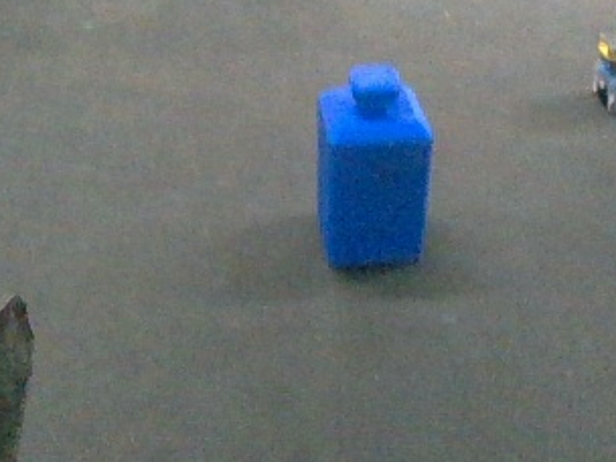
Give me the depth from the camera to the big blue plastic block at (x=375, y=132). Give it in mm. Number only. 356
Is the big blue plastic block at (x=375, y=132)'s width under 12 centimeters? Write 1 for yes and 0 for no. 1
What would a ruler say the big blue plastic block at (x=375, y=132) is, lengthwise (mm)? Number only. 94
